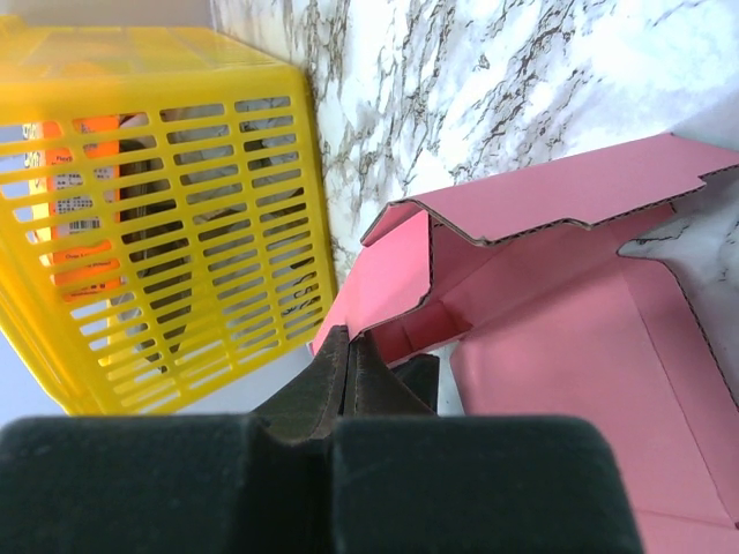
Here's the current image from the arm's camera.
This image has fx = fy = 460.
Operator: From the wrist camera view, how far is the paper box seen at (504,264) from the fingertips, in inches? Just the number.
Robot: 3.0
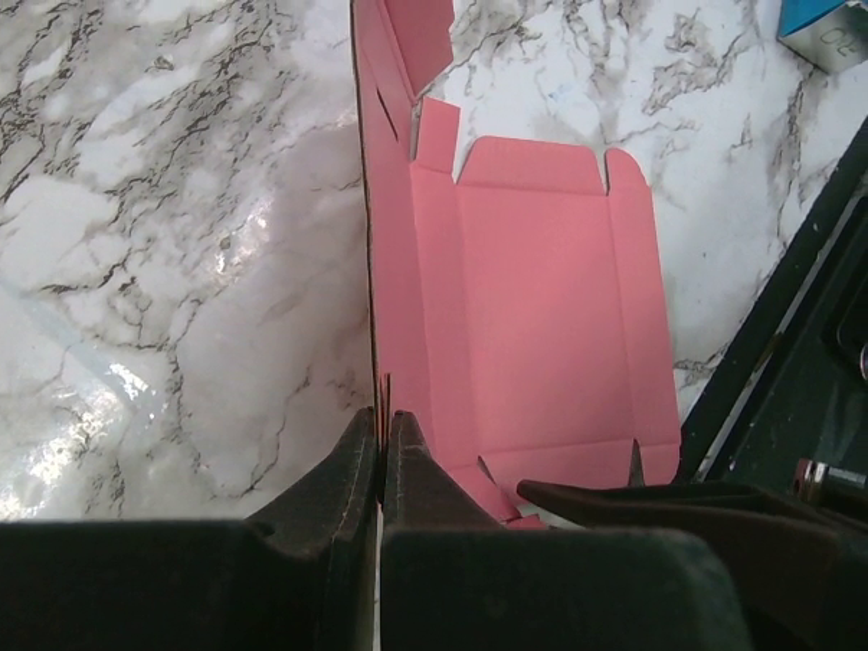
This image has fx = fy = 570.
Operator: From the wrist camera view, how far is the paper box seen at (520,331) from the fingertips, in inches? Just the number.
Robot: 4.3
